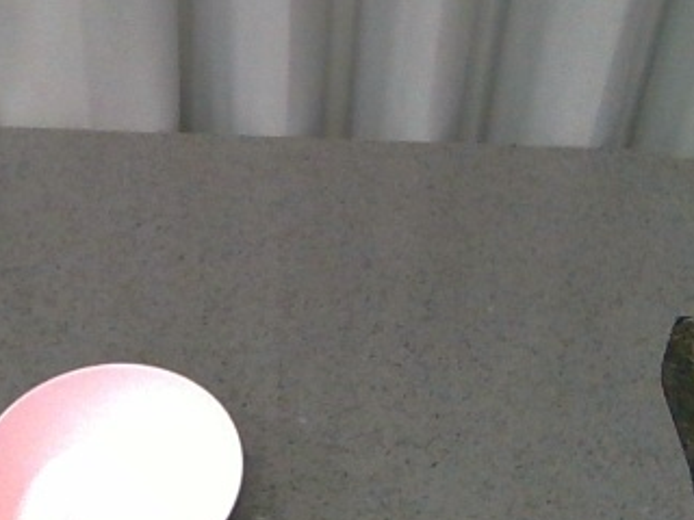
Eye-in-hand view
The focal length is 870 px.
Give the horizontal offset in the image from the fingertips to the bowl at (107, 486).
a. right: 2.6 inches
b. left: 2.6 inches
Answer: b.
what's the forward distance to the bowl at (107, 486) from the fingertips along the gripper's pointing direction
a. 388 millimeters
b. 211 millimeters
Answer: b.
